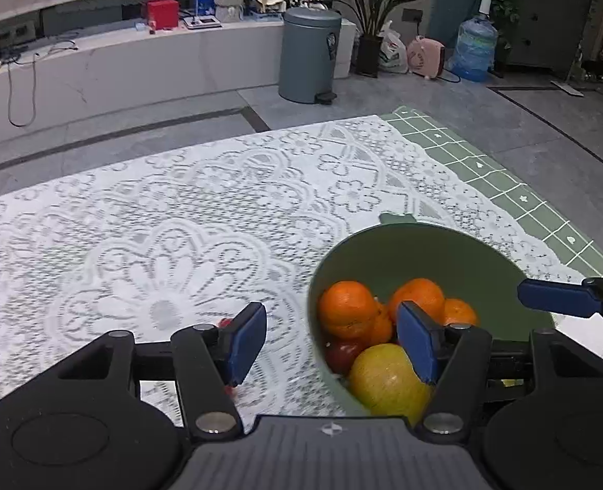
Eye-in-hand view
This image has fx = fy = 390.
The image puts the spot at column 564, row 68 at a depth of 2.64 meters.
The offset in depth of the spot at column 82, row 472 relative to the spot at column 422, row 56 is -1.98 meters.
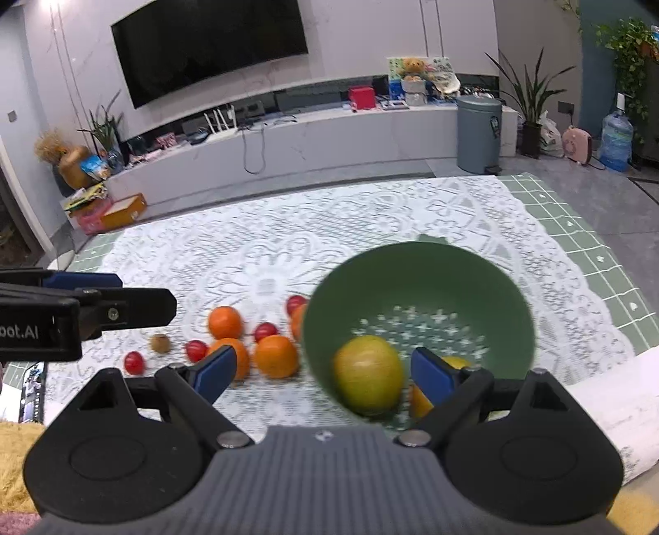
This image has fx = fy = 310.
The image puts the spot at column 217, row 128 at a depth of 1.76 meters.
